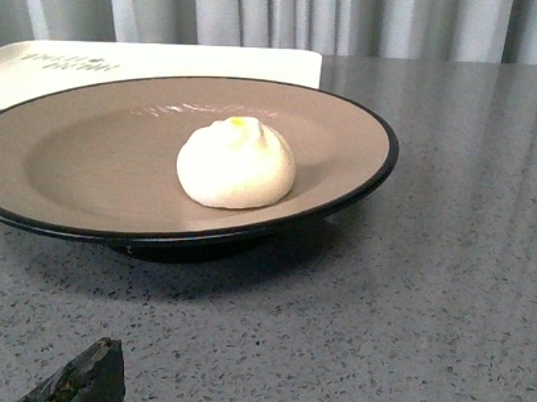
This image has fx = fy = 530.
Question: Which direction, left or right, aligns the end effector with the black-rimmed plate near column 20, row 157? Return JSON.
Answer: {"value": "left"}

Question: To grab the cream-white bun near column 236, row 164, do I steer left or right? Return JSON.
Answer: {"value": "left"}

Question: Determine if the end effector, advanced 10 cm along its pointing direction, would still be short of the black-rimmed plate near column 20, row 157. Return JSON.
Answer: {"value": true}

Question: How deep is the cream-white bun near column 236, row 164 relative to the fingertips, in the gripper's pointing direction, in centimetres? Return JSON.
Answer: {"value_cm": 15.4}

